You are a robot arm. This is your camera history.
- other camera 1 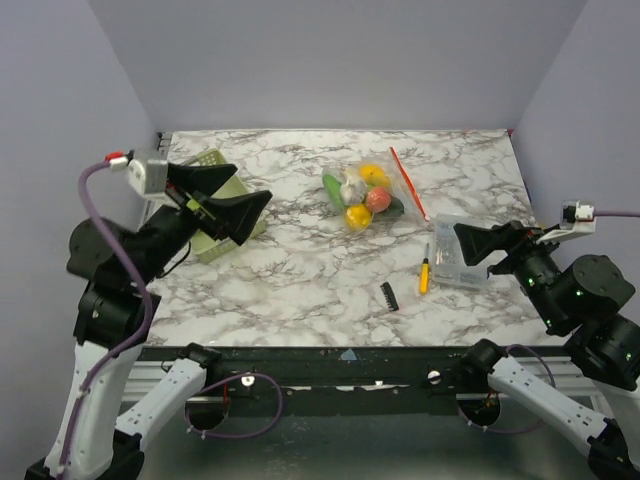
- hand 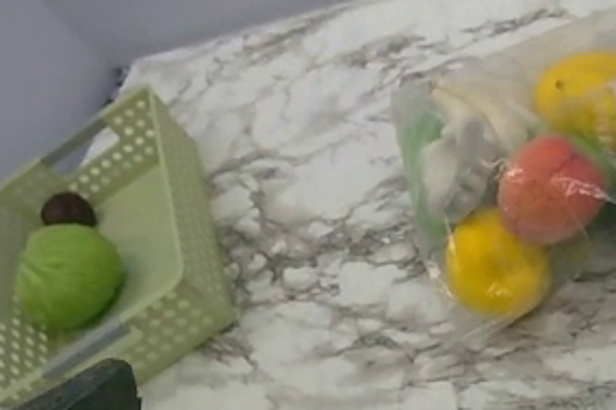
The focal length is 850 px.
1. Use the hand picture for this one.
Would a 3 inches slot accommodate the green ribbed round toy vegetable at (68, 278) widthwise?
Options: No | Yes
No
